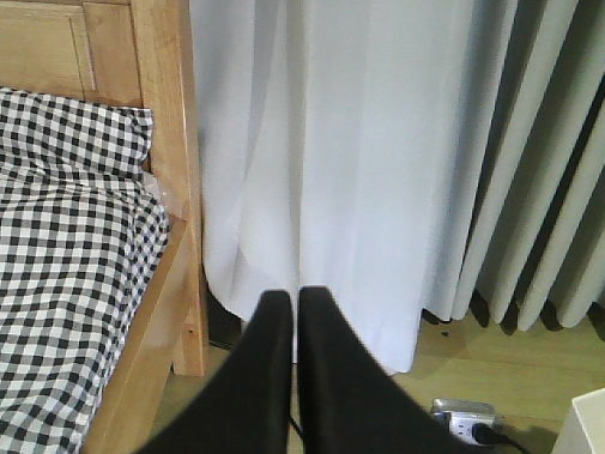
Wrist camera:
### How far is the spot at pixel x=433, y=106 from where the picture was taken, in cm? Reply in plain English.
The spot at pixel x=433, y=106 sits 91.8 cm from the camera.

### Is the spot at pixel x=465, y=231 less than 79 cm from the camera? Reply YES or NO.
NO

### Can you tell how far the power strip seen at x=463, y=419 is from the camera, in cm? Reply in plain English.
In camera coordinates, the power strip seen at x=463, y=419 has a depth of 117.1 cm.

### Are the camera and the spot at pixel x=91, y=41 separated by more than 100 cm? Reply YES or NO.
NO

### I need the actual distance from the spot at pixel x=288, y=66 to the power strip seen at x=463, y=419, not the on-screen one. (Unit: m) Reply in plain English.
The straight-line distance between the spot at pixel x=288, y=66 and the power strip seen at x=463, y=419 is 0.744 m.

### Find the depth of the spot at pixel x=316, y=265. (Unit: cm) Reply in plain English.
The range from the camera to the spot at pixel x=316, y=265 is 104.5 cm.

